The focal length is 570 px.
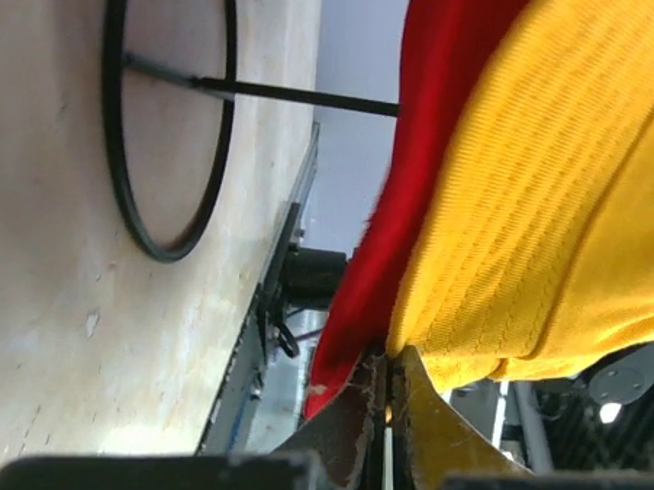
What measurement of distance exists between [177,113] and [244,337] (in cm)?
22.8

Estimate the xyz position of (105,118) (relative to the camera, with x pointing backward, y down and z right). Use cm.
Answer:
(-17.2, -3.6, -6.3)

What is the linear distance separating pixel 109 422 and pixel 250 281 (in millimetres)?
235

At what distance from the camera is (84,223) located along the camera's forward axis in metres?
0.168

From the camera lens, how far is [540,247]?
144 mm

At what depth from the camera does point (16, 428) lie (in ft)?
0.476

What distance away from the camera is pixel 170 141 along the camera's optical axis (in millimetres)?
228

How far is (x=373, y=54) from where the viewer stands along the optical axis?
2.455 feet

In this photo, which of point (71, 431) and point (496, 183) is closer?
point (496, 183)

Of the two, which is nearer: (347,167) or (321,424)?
(321,424)

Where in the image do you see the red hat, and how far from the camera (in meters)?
[402, 212], 0.126 meters

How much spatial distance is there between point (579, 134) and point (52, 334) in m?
0.145

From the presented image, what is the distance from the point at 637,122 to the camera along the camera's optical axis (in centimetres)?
13.9

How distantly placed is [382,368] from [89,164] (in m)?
0.103

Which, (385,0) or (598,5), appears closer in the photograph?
(598,5)

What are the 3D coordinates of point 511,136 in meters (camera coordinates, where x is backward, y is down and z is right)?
(-0.125, -0.024, 0.041)

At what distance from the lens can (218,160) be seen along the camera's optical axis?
295 mm

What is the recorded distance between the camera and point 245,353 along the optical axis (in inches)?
17.34
